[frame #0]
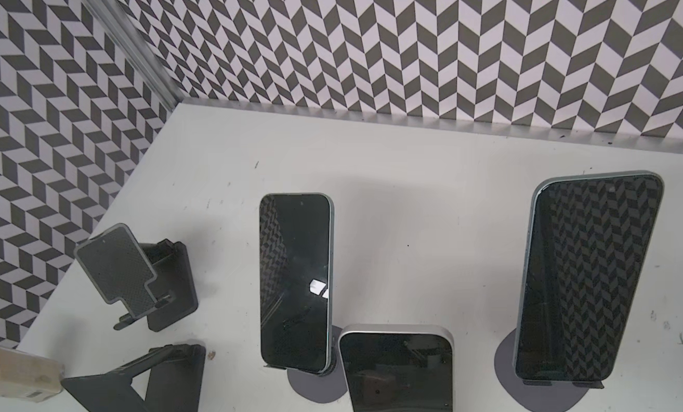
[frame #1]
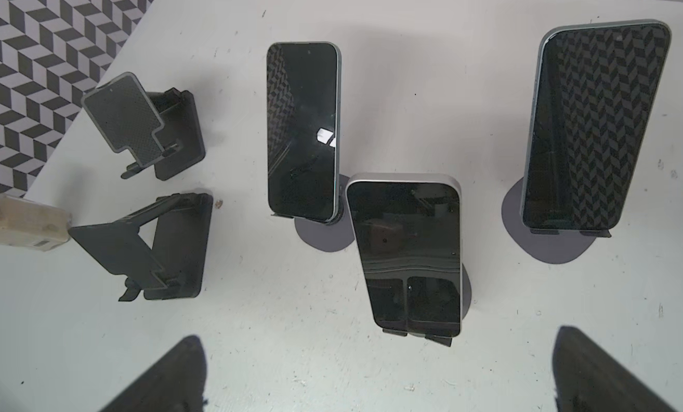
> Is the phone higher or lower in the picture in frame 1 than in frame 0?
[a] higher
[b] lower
[a]
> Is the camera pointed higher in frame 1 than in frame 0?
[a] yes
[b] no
[b]
